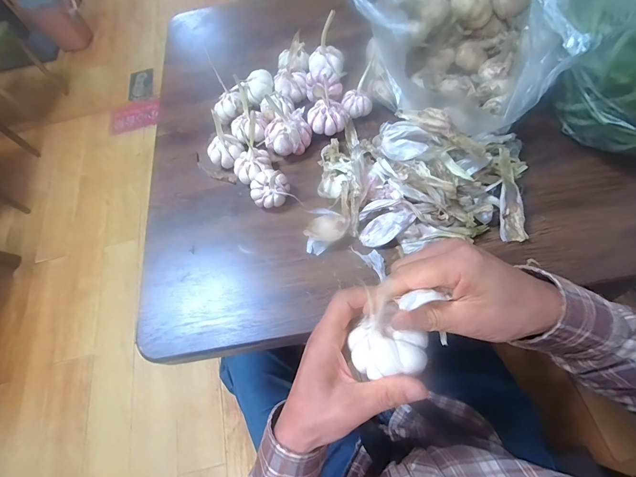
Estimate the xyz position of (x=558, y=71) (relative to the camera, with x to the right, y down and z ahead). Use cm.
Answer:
(27.3, -19.0, 35.9)

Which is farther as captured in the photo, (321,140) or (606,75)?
(321,140)

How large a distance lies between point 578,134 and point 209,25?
656 mm

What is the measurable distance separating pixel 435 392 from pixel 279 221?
0.370 meters

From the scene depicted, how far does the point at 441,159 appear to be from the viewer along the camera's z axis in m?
0.366

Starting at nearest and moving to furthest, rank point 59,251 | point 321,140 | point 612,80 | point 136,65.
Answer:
point 612,80, point 321,140, point 59,251, point 136,65

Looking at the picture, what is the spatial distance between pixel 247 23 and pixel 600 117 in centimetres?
60.3

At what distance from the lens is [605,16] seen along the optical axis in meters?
0.309

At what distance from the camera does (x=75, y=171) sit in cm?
154.5

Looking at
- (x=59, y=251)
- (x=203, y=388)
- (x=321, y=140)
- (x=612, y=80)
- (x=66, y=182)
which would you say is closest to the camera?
(x=612, y=80)

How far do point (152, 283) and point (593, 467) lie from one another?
2.551 feet

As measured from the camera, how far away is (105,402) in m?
1.037

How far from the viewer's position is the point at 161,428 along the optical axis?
98.4cm

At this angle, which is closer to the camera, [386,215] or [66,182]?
[386,215]

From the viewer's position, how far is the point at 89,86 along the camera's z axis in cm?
204.8

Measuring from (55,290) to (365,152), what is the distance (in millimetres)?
1398

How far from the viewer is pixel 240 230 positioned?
42.1 cm

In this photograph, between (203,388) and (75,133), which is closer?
(203,388)

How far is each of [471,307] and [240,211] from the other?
1.026 feet

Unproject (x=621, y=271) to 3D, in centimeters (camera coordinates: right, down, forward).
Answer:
(33.3, 3.6, 34.7)

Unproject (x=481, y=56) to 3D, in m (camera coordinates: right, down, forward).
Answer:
(0.241, -0.270, 0.467)

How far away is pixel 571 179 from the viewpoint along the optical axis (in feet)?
1.309

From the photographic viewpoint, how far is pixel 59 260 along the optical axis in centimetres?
129.2
